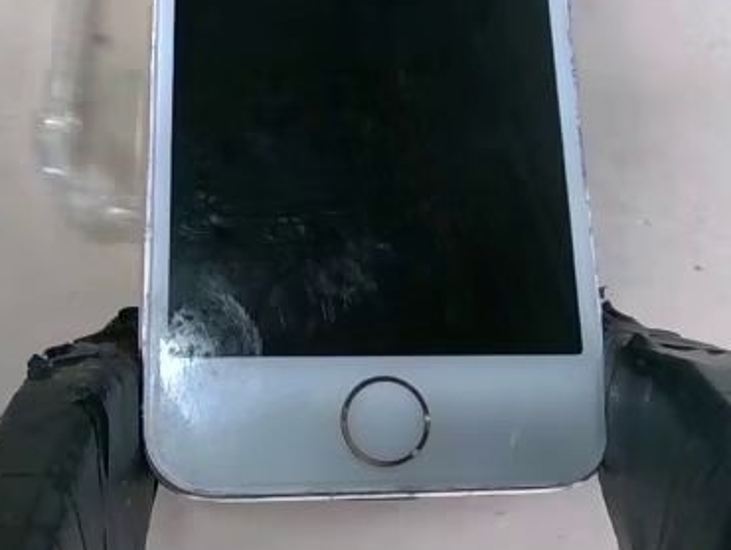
**Question:** Checking: how far is the phone @ (364,153) from my camera right now (centimetres)?
**Answer:** Approx. 9.5cm

**Question:** Depth of pixel (548,404) from the viewer (centimetres)?
**Answer:** Approx. 9.0cm

**Question:** When you look at this photo, can you tell me which of the two, pixel (658,380) or pixel (70,103), is positioned farther away from the camera that took it?
**Answer:** Pixel (70,103)

